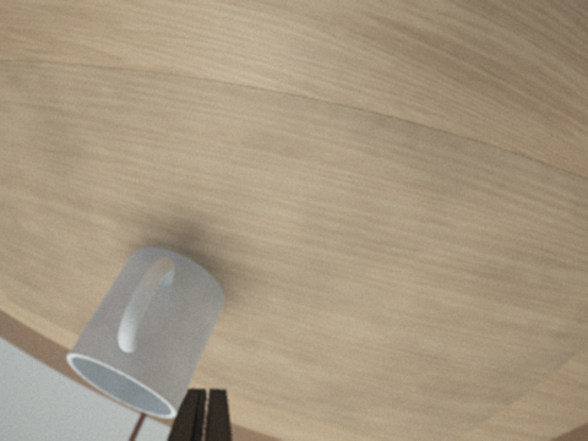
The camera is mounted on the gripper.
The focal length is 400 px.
How far is the mug at column 159, row 331 from where the picture was taken? (in cm)
Answer: 23.1 centimetres from the camera.
Quick one: depth of the spot at column 314, row 145? (in cm)
Answer: Roughly 18.4 centimetres.
does the camera sit more than 60 centimetres from the spot at column 67, row 265
(Y/N)
Answer: N.
i need the depth for the spot at column 137, row 175
(in cm)
Answer: Estimated at 22.7 centimetres.
